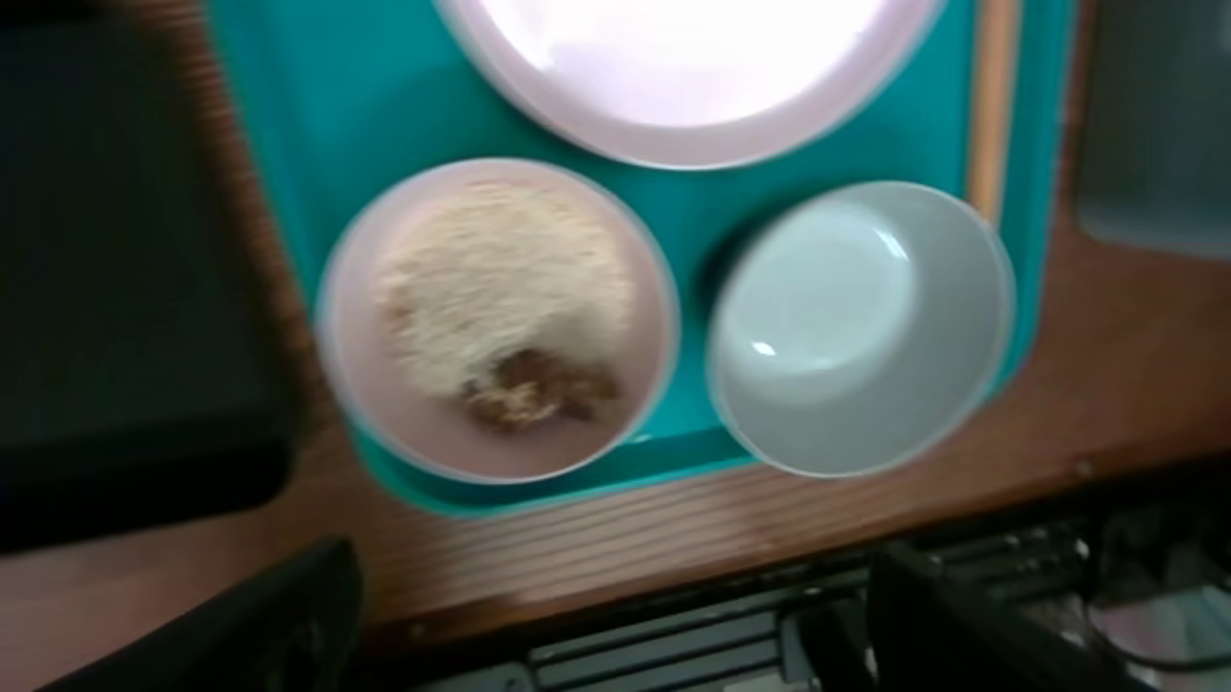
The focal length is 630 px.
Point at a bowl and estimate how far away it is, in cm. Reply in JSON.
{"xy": [416, 423], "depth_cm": 24.3}
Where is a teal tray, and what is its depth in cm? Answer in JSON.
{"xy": [370, 106], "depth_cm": 22.7}
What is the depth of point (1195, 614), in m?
0.34
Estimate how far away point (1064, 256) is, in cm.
29.0
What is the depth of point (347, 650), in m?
0.09
